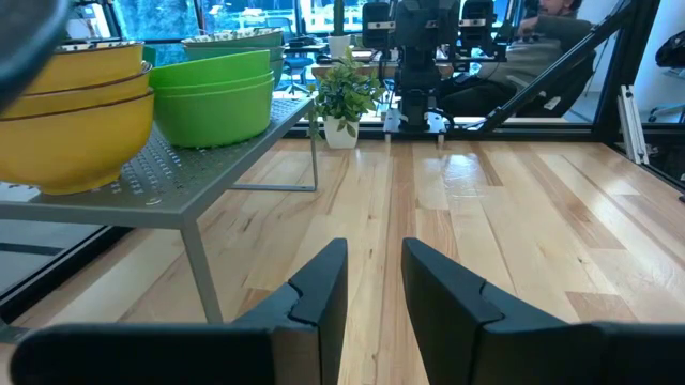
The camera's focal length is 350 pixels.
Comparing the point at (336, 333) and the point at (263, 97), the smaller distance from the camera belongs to the point at (336, 333).
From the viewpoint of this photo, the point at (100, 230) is 16 inches away.
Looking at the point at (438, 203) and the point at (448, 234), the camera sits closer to the point at (448, 234).
